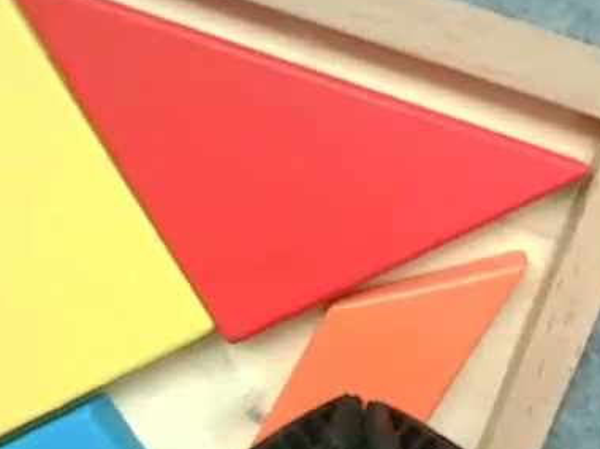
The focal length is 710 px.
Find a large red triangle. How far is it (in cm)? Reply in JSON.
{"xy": [288, 181], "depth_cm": 11.5}
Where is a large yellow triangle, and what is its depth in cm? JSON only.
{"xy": [64, 291], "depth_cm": 12.3}
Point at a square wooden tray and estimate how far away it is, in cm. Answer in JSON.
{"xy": [545, 89], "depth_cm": 11.1}
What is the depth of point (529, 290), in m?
0.12
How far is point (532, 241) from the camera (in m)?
0.12
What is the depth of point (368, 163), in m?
0.11
